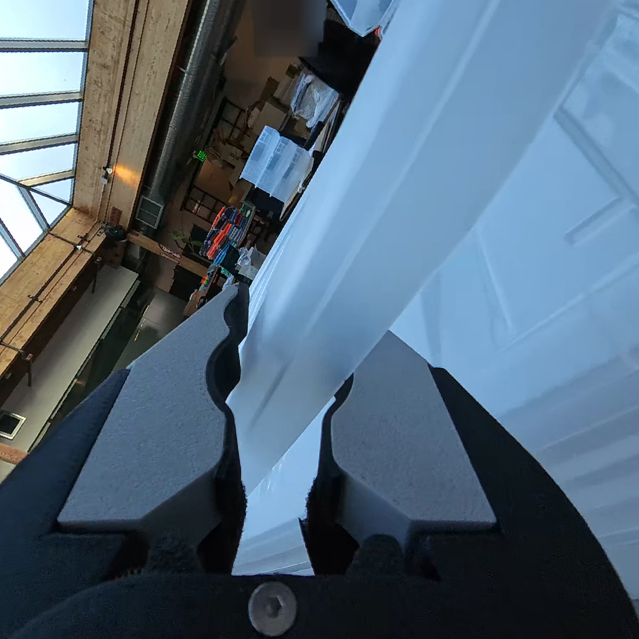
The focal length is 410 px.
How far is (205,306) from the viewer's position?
0.377 ft

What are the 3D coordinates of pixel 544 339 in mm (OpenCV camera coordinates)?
(69, 6, 135)

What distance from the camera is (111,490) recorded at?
6.5 cm

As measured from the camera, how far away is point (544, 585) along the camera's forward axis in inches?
2.29

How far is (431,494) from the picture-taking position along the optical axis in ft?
0.225

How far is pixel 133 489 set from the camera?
0.214ft

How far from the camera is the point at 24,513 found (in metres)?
0.061

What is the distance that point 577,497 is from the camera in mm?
173

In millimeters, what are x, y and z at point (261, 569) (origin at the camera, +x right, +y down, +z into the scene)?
(-46, 188, 302)

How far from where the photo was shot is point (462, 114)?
0.220 feet

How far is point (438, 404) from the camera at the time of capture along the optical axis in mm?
87

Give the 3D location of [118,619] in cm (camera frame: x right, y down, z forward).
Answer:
(-2.5, 3.6, 4.7)
